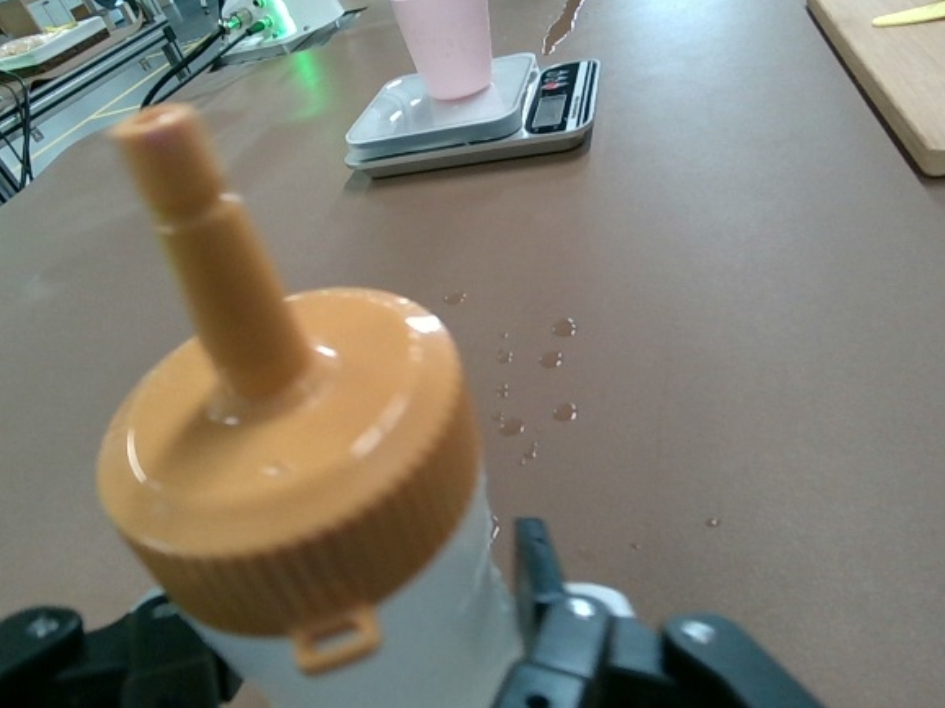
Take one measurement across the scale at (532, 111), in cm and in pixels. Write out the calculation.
Physical span ≈ 20.2 cm
Edge pixels: (350, 130), (597, 94)
Span in the image = √((597 - 350)² + (130 - 94)²) = 250 px
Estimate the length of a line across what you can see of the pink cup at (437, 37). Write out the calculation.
Physical span ≈ 6.5 cm
Edge pixels: (407, 46), (489, 23)
Span in the image = √((489 - 407)² + (46 - 23)²) = 85 px
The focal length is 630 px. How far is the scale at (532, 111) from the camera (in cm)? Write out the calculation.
Distance from the camera = focal length × physical span / span in the image = 630 × 20.2 / 250 = 50.9 cm
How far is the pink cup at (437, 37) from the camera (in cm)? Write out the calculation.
Distance from the camera = focal length × physical span / span in the image = 630 × 6.5 / 85 = 48.2 cm
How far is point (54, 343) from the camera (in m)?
0.46
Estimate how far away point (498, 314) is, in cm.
34.9
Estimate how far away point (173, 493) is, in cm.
7.2
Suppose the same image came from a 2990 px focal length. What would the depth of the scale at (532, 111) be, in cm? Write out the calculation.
Distance from the camera = focal length × physical span / span in the image = 2990 × 20.2 / 250 = 241.6 cm
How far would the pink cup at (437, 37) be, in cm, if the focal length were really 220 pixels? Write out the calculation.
Distance from the camera = focal length × physical span / span in the image = 220 × 6.5 / 85 = 16.8 cm
